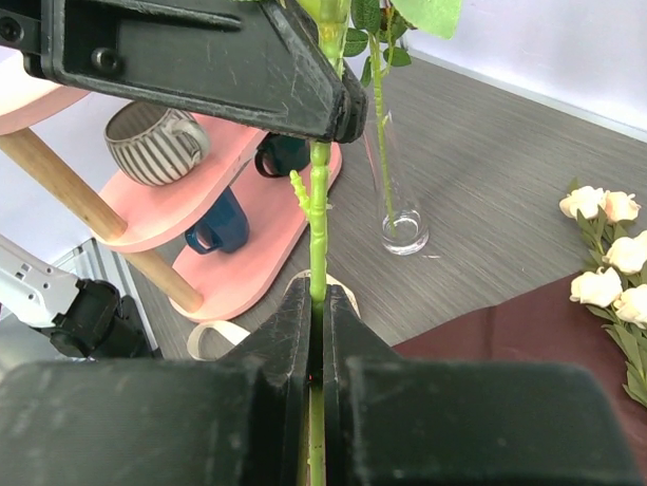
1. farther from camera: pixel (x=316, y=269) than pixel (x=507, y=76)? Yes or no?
No
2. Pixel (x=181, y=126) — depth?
From where the picture was taken, pixel (x=181, y=126) is about 44.1 cm away.
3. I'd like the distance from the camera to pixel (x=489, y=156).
In camera coordinates, pixel (x=489, y=156) has a depth of 62.6 cm.
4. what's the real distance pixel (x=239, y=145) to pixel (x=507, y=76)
The estimated distance from pixel (x=507, y=76) to pixel (x=239, y=145) is 52.4 cm.
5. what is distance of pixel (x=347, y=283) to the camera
From the viewpoint of this photo, pixel (x=347, y=283) is 56.3 cm away.
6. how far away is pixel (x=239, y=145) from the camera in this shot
Pixel (x=239, y=145) has a depth from the camera of 49.7 cm.
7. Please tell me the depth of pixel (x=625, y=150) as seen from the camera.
The camera is separated from pixel (x=625, y=150) by 55.6 cm.
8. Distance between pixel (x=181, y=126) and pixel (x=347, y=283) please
Measured point to point, pixel (x=181, y=126) and pixel (x=347, y=283) are 28.6 cm apart.
